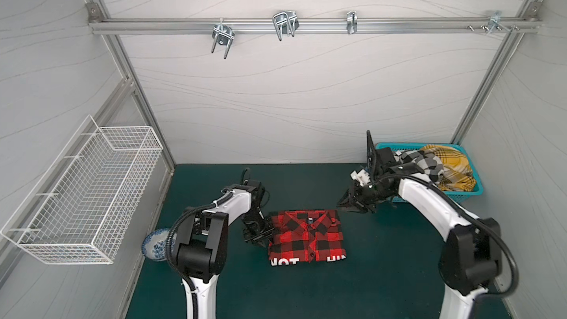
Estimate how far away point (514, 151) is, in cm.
89.1
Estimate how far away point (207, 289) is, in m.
0.593
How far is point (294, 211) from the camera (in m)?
1.019
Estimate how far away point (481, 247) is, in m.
0.561
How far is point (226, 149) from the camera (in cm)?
121.5
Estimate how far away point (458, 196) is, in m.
1.055
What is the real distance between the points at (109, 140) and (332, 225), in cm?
73.3
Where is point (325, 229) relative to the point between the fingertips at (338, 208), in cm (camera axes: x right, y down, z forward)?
-3.3, 7.9, 8.6
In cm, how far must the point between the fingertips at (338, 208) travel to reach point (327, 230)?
12.5
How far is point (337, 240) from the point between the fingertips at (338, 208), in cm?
12.6
